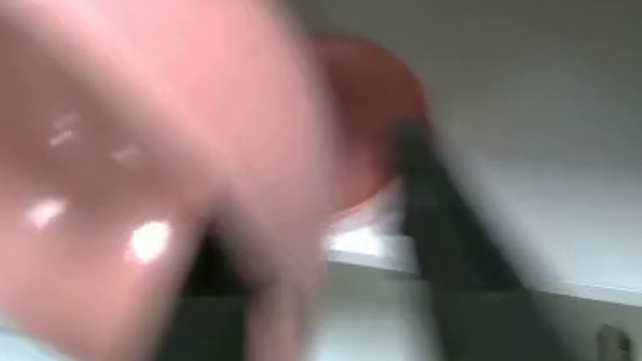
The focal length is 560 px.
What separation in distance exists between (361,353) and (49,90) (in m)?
0.479

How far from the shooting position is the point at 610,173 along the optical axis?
333 mm

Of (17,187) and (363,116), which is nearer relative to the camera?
(17,187)

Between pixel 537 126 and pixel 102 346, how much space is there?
0.296 metres

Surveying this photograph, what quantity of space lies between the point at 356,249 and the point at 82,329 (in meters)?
0.204

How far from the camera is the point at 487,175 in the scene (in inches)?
13.58

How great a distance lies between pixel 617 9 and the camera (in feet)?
1.293

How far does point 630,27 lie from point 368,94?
0.190 metres

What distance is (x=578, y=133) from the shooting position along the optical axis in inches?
13.76

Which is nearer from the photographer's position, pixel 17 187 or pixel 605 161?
pixel 17 187

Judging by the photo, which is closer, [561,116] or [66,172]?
[66,172]

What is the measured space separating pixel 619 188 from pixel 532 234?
58mm

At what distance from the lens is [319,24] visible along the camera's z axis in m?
0.433

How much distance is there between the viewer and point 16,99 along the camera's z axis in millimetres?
150

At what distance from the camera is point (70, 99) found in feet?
0.508

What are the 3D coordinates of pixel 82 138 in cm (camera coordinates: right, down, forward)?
(-7.0, -1.2, 15.6)

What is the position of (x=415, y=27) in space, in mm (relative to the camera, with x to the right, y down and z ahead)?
(71, -116, 416)

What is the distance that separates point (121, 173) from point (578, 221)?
0.865 ft

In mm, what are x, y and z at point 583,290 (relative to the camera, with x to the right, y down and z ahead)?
(140, 59, 306)

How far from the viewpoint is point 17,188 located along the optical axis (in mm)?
156

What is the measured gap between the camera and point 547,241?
1.049 ft
